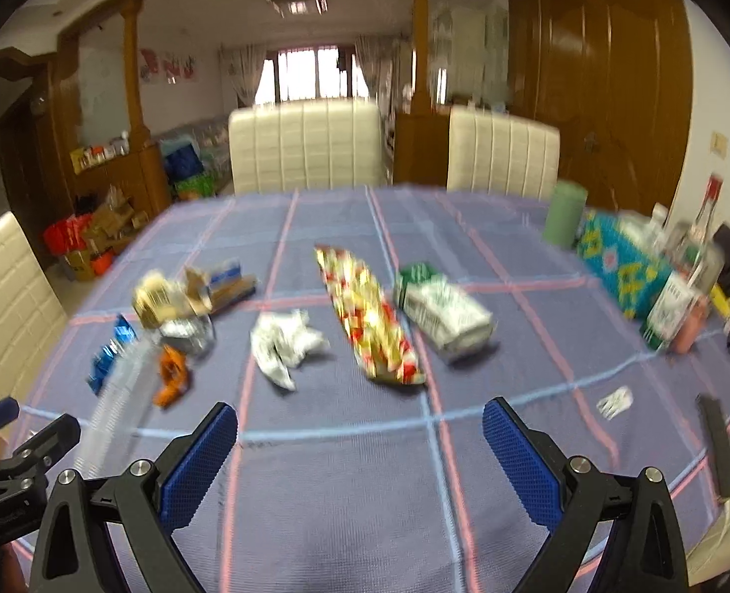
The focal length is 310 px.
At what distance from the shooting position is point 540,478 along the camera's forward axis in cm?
6.5

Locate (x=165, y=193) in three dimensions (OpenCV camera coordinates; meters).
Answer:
(-1.566, -0.843, 1.945)

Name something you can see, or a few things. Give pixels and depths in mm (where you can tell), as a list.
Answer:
- teal patterned box (617, 266): 349 mm
- small paper scrap (615, 401)
- green cylinder (564, 214): 438 mm
- red-yellow snack bag (374, 321): 294 mm
- dark flat bar (717, 445)
- green-white carton (441, 308): 273 mm

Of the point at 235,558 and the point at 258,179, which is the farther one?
the point at 258,179

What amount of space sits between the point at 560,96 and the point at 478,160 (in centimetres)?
132.1

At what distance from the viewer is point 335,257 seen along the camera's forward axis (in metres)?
0.360

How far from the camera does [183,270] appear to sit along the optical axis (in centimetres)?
39.4

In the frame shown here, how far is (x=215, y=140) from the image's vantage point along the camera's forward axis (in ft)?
12.718

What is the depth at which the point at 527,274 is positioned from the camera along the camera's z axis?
0.395m

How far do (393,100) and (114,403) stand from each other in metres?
5.703

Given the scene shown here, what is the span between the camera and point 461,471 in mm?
187

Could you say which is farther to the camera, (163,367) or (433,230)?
(433,230)

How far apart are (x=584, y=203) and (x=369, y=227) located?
15.24 inches

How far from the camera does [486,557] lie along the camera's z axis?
0.434 ft

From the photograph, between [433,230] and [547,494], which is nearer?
[547,494]

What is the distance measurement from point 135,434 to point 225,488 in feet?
0.346

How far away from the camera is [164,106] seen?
281.1 centimetres

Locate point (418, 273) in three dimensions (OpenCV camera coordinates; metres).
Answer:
(0.056, -0.024, 0.316)
